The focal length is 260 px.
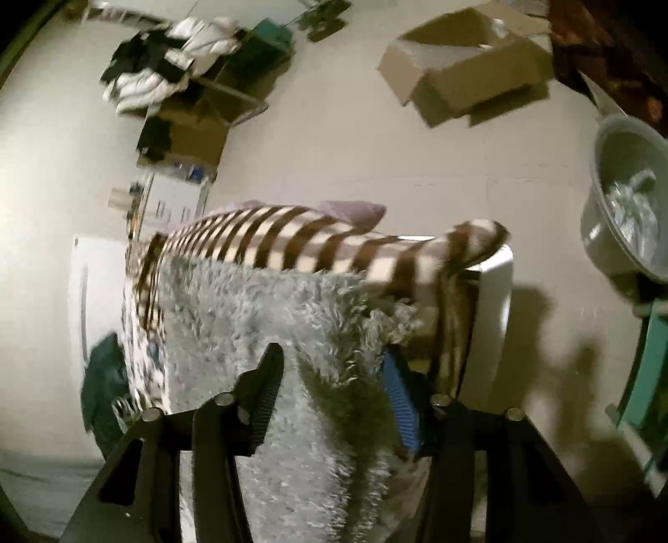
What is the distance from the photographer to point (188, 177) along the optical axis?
4.821 feet

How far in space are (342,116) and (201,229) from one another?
82.6cm

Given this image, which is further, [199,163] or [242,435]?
[199,163]

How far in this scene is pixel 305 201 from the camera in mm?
939

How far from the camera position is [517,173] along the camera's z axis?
1.529 feet

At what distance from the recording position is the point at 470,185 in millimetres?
552

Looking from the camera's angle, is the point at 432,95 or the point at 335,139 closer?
the point at 432,95

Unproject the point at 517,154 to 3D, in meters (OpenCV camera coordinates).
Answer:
(0.454, -0.322, 0.462)

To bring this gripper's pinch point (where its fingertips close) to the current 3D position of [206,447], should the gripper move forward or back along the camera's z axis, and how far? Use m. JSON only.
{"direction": "back", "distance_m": 0.076}

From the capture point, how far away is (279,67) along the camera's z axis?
1.305m

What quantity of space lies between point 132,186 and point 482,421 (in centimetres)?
196.0

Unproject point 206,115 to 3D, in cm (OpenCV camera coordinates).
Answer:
(-91.4, -119.8, 138.4)

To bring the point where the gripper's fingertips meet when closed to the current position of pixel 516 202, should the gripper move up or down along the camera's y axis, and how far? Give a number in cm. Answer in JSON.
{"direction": "up", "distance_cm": 22.7}

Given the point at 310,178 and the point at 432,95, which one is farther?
the point at 310,178

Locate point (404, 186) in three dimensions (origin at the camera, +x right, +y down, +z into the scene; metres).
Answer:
(0.196, -0.274, 0.677)

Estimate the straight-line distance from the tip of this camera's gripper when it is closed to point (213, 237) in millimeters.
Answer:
235

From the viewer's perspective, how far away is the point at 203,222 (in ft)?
1.133

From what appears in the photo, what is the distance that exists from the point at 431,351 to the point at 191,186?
187.2 cm

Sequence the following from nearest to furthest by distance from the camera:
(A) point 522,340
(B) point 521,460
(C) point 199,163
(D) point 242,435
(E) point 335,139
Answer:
1. (B) point 521,460
2. (D) point 242,435
3. (A) point 522,340
4. (E) point 335,139
5. (C) point 199,163

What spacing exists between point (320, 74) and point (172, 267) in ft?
4.426

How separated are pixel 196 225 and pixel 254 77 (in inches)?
75.78

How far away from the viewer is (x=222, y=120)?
1505 mm

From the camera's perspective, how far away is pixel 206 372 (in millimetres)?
181

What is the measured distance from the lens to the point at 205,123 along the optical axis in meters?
1.405

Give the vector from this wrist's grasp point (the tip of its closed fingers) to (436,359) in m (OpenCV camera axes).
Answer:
(0.063, 0.011, 0.021)

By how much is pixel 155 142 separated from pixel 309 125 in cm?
102.4

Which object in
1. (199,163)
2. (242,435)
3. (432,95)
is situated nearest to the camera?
(242,435)
